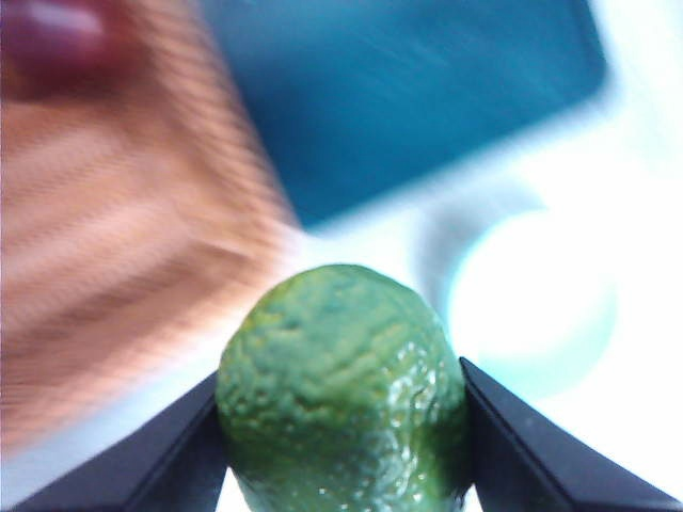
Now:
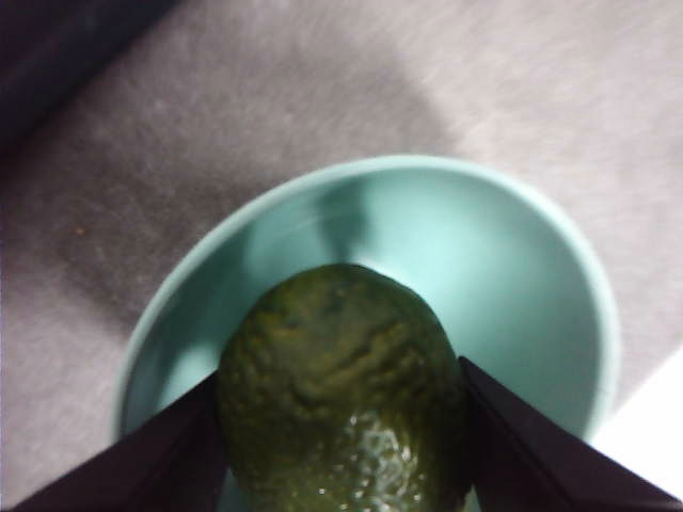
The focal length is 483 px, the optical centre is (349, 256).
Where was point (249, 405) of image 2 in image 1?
on the gripper
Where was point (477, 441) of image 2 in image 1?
on the gripper
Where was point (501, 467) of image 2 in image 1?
on the gripper
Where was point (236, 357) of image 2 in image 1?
on the gripper
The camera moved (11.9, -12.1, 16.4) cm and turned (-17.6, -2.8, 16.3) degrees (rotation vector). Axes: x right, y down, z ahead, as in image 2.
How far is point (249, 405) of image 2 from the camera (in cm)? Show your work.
Match in image 1: it moves with the camera, so can't triangulate
Depth by eye: about 8.4 cm
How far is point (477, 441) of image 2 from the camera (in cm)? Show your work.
Match in image 1: it moves with the camera, so can't triangulate
Depth by eye: about 10.1 cm
